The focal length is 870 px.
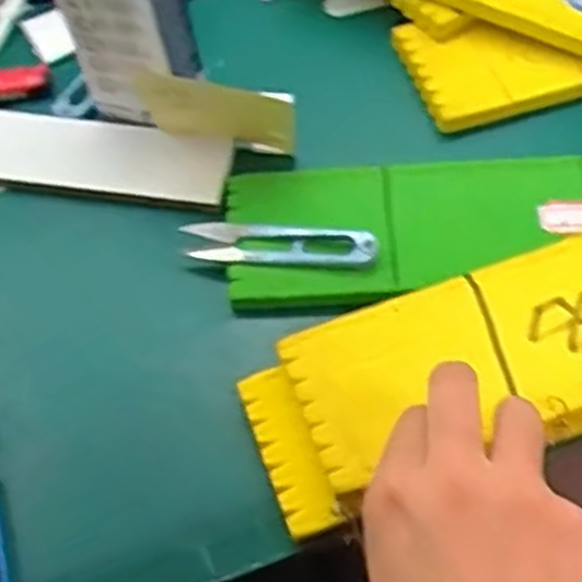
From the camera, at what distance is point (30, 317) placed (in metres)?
0.456

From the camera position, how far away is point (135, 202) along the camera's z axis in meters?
0.480

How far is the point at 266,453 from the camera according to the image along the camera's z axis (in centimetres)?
39.9

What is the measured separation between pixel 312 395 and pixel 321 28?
0.903 ft

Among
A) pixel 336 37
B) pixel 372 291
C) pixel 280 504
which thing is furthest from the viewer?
pixel 336 37

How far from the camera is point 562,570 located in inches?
11.45

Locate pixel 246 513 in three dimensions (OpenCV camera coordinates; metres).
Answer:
(-0.021, 0.103, 0.399)

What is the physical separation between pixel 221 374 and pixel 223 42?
230 millimetres

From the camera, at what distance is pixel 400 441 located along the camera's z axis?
339 mm

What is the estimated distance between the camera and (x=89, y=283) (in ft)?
1.522

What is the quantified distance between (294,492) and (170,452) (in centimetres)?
6.9

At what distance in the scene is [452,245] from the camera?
49.5 centimetres

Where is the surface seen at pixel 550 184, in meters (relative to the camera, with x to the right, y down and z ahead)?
(0.145, -0.060, 0.486)

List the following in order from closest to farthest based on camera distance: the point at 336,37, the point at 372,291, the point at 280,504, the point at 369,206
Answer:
the point at 280,504 < the point at 372,291 < the point at 369,206 < the point at 336,37

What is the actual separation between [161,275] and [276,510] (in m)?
0.139

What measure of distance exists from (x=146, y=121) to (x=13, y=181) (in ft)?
0.262

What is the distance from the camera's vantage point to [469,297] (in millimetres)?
416

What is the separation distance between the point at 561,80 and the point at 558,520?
310mm

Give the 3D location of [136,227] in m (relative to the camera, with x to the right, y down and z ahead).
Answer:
(-0.084, -0.034, 0.475)

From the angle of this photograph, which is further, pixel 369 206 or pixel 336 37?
pixel 336 37

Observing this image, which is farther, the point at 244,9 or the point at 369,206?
the point at 244,9

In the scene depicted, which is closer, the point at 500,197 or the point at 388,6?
the point at 500,197

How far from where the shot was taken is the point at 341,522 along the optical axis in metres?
0.387
